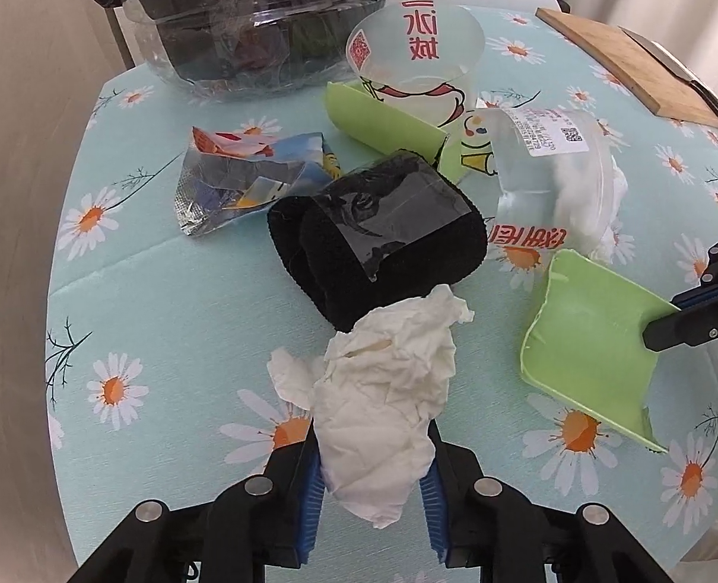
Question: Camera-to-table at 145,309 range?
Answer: 172 mm

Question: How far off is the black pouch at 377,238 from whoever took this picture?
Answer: 125 mm

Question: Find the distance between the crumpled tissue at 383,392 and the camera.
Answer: 92 mm

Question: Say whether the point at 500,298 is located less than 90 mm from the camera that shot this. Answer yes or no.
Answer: no

